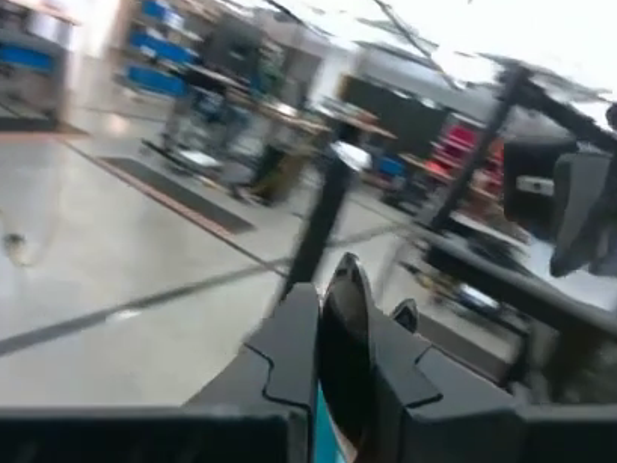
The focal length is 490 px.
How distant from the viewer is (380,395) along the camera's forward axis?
0.226 feet

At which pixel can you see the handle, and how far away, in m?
[319,225], 2.055 m

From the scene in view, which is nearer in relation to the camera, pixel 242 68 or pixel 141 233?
pixel 141 233

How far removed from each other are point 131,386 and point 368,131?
4205 millimetres

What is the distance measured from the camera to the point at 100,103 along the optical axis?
17.597 ft

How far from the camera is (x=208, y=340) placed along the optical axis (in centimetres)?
219.4

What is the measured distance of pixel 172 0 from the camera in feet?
17.561

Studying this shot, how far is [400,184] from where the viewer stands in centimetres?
548.8

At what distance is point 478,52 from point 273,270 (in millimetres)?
3185

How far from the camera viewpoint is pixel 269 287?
2974 millimetres

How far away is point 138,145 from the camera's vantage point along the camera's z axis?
4715 mm

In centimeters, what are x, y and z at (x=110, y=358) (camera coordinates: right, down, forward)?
(-75.1, 48.0, 181.6)

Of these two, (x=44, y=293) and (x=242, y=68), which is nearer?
(x=44, y=293)

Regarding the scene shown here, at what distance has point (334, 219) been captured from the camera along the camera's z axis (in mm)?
2049

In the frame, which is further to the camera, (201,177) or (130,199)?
(201,177)

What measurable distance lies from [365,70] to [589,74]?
2061 mm

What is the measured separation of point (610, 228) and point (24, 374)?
1.758 metres

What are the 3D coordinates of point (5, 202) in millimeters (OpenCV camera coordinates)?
(-1691, -159, 2607)
